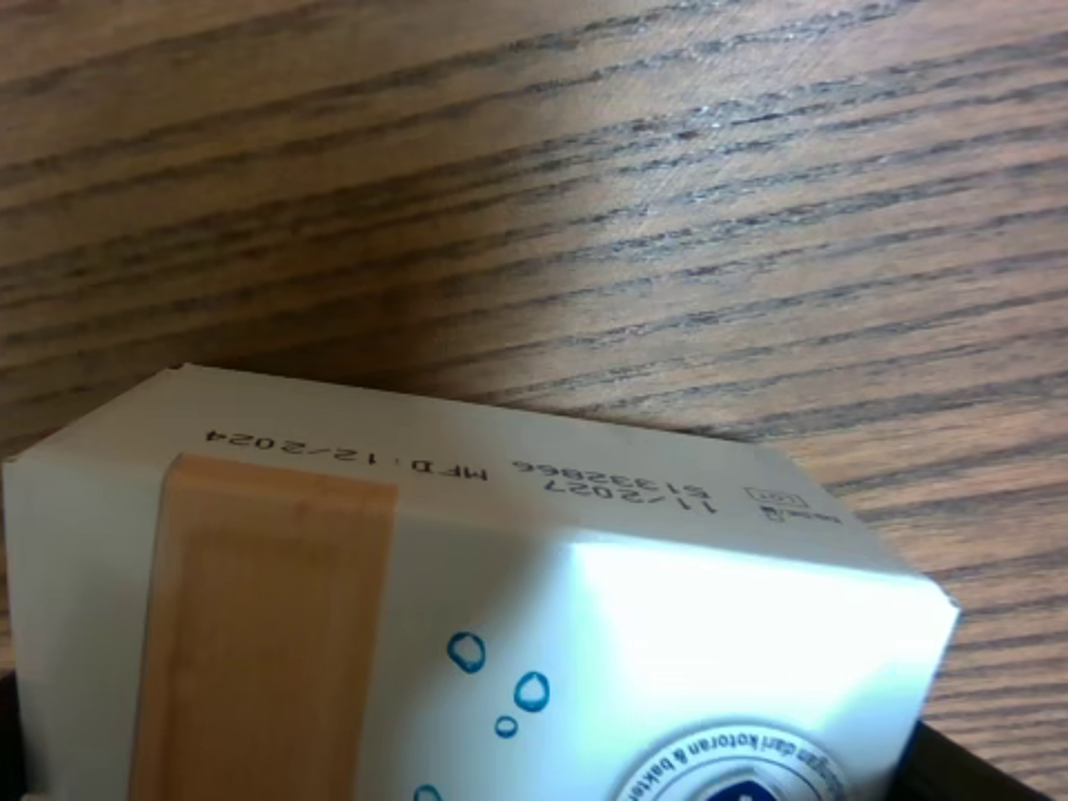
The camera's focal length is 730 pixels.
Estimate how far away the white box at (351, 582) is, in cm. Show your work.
Physical span: about 7.7 cm
Edges: (10, 582), (935, 582)
Span in the image = 935 - 10 = 925 px
Distance = focal length * physical span / span in the image = 730 * 7.7 / 925 = 6.1 cm
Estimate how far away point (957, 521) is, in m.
0.09
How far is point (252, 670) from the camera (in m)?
0.06
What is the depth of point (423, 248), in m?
0.09
